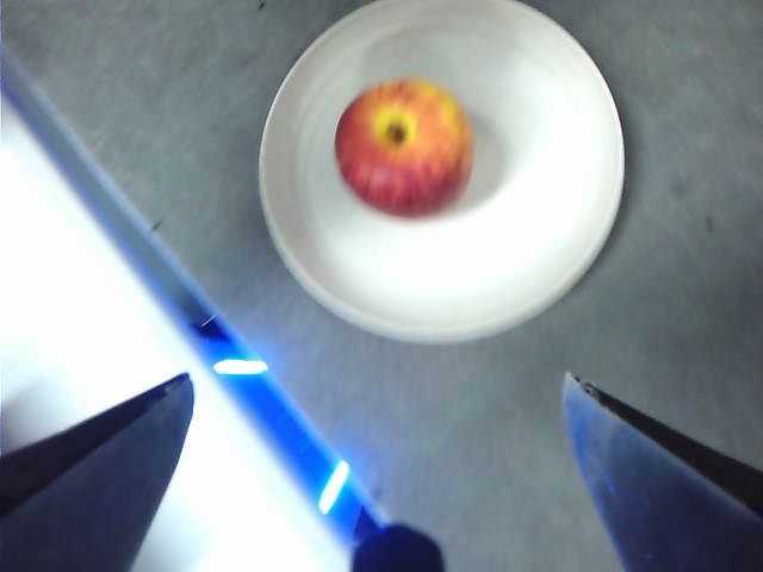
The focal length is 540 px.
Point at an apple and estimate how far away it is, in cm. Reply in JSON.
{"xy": [403, 134], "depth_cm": 25.4}
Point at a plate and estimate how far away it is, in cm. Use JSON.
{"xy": [461, 273], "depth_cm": 30.9}
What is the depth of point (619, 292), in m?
0.30
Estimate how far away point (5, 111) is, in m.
0.36
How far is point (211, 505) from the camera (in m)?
0.33
